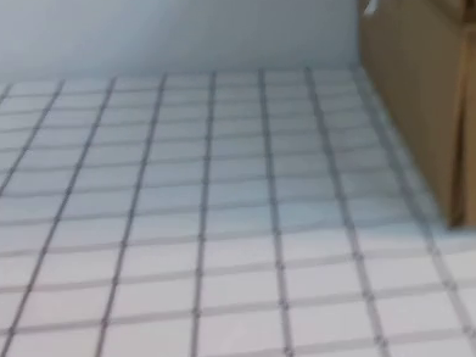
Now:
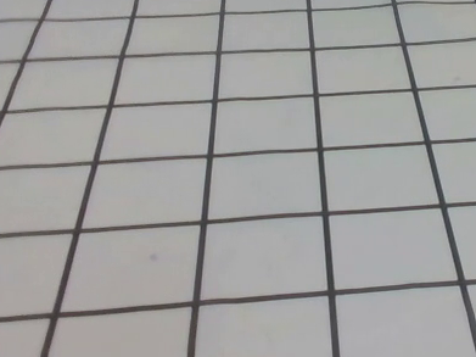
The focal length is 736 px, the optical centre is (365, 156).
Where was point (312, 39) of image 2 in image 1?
[281, 294]
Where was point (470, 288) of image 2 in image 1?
out of view
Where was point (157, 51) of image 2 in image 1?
[135, 316]
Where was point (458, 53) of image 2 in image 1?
[417, 303]
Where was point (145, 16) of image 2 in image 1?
[125, 280]
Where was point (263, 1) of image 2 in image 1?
[236, 260]
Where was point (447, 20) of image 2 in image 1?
[405, 270]
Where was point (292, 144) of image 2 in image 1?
out of view
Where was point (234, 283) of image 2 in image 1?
out of view
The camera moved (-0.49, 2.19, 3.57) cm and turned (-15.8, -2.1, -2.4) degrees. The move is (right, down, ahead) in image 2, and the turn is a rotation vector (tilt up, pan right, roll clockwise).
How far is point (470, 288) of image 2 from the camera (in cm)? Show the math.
In image 1: out of view, so can't triangulate
Estimated depth ~ 26.3 cm
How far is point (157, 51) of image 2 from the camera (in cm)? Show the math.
In image 1: (135, 316)
Lens distortion: small
Corrected for the turn = (135, 316) rotated by (15.8, 2.1, 2.4) degrees = (166, 101)
Shift in y = 101 - 51 = 50 px
Pixels from centre = 101 - 156 = -55 px
Depth = (focal length * move down - pixels from centre * move ahead) / shift = (736 * 2.19 - (-55) * 3.57) / 50 = (1611.84 - (-196.35)) / 50 = 1808.19 / 50 = 36.2 cm
